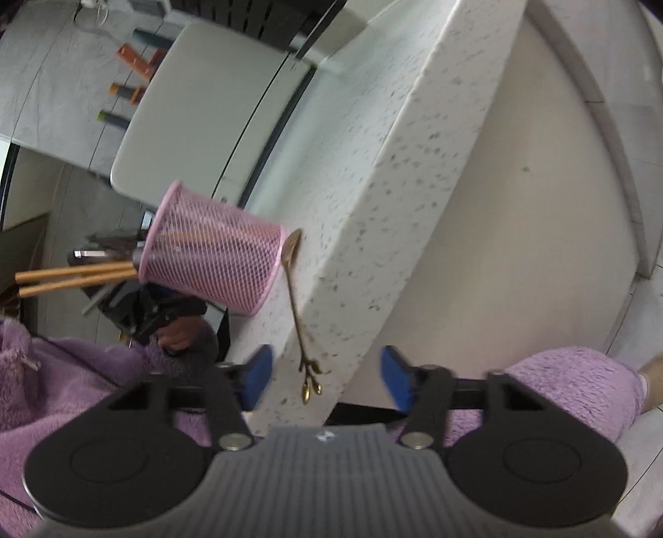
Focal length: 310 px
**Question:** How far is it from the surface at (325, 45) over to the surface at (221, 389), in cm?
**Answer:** 44.5

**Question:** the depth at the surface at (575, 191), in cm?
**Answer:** 24.5

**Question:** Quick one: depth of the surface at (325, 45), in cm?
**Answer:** 35.0

